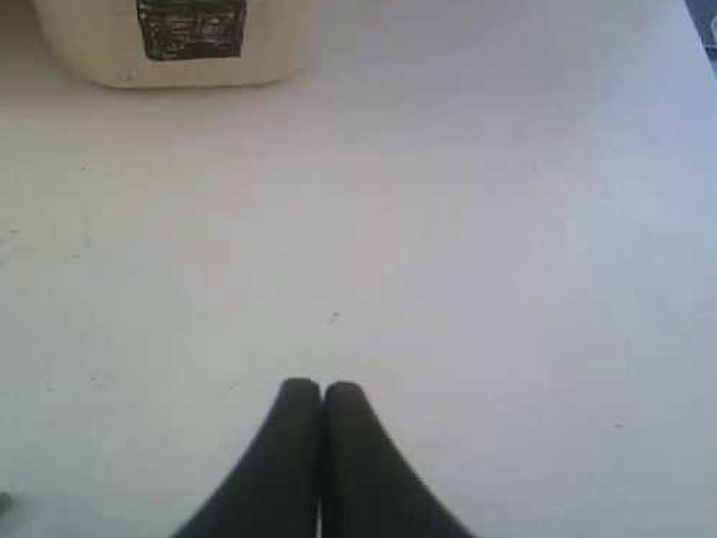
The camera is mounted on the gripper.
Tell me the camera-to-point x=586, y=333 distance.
15.0 inches
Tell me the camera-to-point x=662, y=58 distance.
20.5 inches
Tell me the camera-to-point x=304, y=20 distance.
15.3 inches
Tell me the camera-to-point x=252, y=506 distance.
3.1 inches
